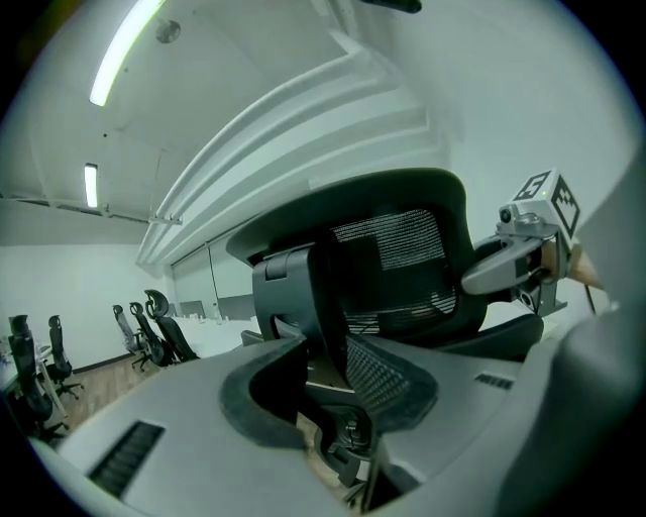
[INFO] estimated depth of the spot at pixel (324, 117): 0.77 metres
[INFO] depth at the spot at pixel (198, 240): 1.84 metres
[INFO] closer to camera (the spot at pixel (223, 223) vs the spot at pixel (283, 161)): the spot at pixel (283, 161)
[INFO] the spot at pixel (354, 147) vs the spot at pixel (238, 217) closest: the spot at pixel (354, 147)
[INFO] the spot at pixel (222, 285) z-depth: 1.81 metres
